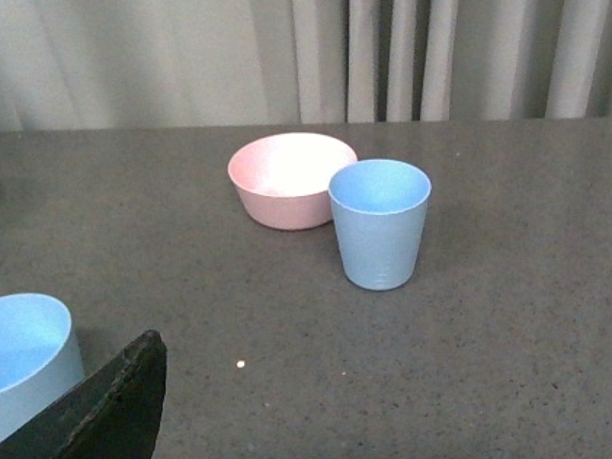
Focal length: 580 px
> does the spot at (x=164, y=313) sit further than 20 cm away from the lens
(yes/no)
yes
> Does the spot at (x=288, y=247) lie farther from the camera than the spot at (x=22, y=397)? (yes/no)
yes
> Compute the norm of the vector from the spot at (x=337, y=35) to the spot at (x=164, y=313). Measure in cm.
About 38 cm.
